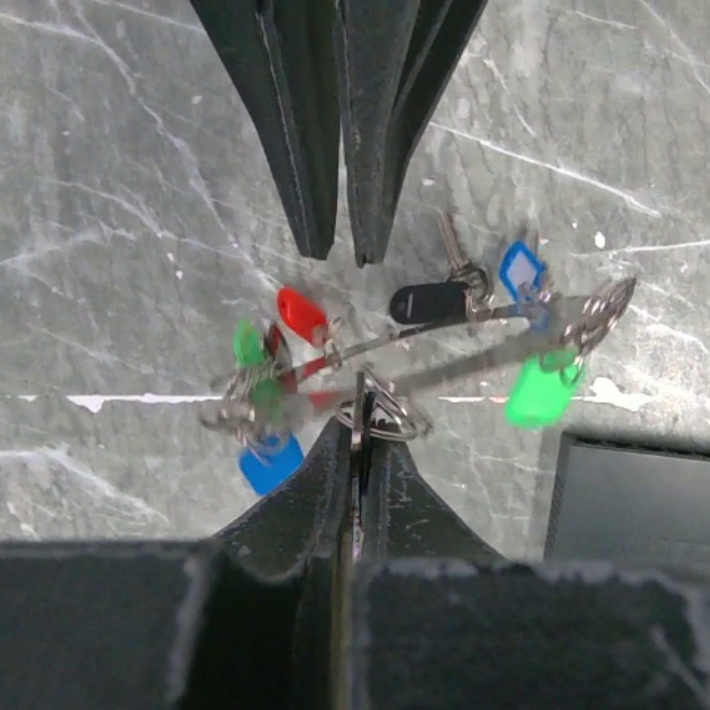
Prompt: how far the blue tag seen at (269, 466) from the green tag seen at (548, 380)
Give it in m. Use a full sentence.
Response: From the blue tag seen at (269, 466) to the green tag seen at (548, 380) it is 0.162m.

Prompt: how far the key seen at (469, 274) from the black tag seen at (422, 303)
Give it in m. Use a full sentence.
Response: From the key seen at (469, 274) to the black tag seen at (422, 303) it is 0.030m.

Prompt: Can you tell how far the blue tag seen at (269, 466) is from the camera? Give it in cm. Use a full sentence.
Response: From where the picture was taken, the blue tag seen at (269, 466) is about 36.1cm away.

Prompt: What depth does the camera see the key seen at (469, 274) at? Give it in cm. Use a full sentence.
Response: The camera is separated from the key seen at (469, 274) by 34.0cm.

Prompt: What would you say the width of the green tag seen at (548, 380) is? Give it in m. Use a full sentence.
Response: The green tag seen at (548, 380) is approximately 0.032m in width.

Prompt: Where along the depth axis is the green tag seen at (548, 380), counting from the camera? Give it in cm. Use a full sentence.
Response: The estimated depth of the green tag seen at (548, 380) from the camera is 34.3cm.

